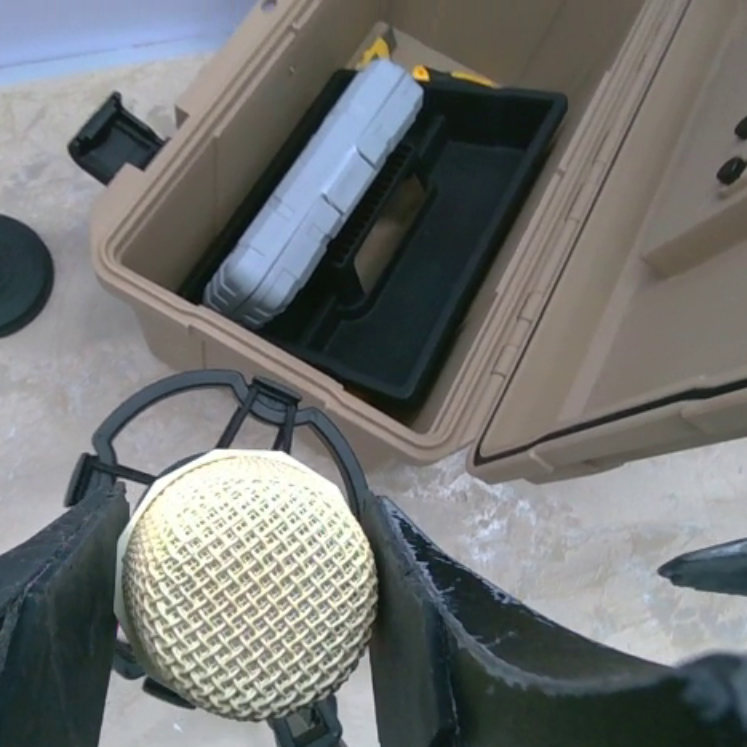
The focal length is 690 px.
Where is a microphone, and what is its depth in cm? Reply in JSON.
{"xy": [247, 571], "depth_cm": 11.1}
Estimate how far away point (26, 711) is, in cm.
7.7
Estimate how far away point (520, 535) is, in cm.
53.9
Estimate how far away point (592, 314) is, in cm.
38.0
